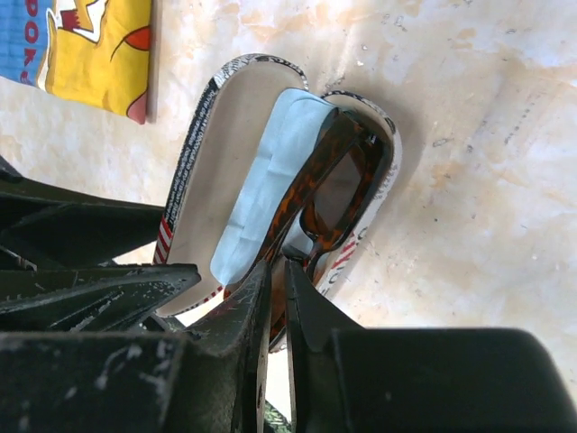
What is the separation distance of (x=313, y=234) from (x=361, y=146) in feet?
0.171

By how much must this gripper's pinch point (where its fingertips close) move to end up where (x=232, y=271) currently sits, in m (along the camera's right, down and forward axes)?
(-0.029, 0.010, 0.056)

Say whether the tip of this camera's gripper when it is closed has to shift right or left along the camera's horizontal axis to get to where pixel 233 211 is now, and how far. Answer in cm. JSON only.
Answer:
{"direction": "left", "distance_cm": 2.6}

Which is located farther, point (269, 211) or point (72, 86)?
point (72, 86)

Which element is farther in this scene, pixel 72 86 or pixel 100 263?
pixel 72 86

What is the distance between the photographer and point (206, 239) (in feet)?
0.637

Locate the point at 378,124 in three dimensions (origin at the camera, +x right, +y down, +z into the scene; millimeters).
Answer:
(38, -40, 151)

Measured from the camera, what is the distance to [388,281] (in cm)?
19.2

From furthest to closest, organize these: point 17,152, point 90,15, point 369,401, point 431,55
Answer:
point 17,152, point 90,15, point 431,55, point 369,401

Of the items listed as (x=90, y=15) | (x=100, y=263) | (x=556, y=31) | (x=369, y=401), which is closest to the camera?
(x=369, y=401)

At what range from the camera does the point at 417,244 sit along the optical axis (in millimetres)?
178

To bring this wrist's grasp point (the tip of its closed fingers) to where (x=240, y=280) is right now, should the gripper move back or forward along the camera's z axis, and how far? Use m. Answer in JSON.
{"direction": "forward", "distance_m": 0.055}

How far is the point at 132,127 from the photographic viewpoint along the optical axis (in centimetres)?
29.4

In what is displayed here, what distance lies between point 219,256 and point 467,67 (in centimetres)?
15.6

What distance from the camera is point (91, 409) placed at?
0.029m

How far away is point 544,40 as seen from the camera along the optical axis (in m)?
0.134

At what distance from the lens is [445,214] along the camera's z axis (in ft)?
0.549

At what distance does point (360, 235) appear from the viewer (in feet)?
0.563

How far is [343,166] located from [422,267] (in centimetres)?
6.7

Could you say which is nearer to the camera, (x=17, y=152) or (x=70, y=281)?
(x=70, y=281)

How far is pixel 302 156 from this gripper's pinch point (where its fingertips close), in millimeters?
51

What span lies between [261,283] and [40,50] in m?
0.352

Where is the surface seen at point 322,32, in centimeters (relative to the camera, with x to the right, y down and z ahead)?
(1.8, -9.8, 18.3)

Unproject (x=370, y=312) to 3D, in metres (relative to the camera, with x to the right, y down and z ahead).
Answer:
(0.047, 0.053, 0.202)

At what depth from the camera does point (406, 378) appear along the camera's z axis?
31 millimetres

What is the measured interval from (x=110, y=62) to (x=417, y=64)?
21.4 cm
